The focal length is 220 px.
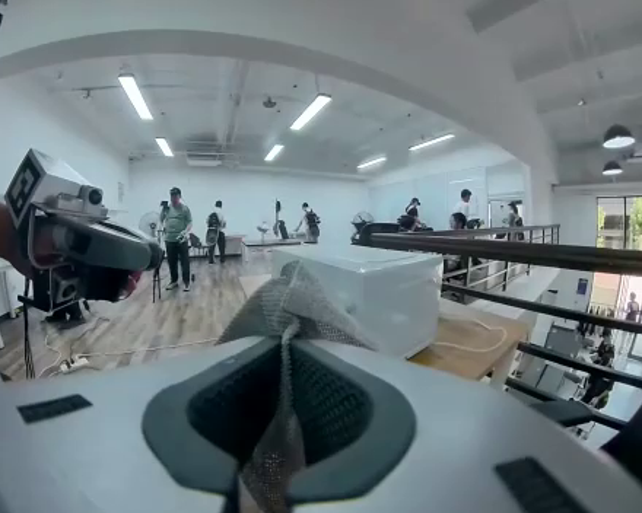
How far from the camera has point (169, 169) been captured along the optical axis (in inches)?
185.25

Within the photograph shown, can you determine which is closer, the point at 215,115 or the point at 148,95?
the point at 148,95

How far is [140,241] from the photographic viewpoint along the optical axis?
0.522 feet

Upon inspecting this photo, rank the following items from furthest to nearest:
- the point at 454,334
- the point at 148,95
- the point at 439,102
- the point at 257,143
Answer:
the point at 257,143 → the point at 148,95 → the point at 439,102 → the point at 454,334

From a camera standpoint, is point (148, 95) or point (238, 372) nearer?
point (238, 372)

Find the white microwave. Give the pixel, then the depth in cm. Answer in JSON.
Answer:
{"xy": [358, 289], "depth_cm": 41.3}

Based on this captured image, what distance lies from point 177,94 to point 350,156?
4490 millimetres

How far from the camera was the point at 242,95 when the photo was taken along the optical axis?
10.153ft

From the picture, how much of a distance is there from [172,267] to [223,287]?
1003mm

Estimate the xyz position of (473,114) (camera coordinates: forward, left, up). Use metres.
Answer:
(1.824, -1.654, 1.415)

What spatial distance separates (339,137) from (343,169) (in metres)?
0.949

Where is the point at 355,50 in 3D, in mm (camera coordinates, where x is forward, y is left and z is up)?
(1117, -279, 1372)

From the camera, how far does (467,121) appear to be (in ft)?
6.339

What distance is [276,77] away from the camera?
9.054 ft

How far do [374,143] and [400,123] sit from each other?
42.34 inches

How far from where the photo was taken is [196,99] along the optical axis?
2892 millimetres

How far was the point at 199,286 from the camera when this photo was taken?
349.6cm

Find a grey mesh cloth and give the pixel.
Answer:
(289, 300)

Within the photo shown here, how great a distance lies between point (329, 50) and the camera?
1.046m
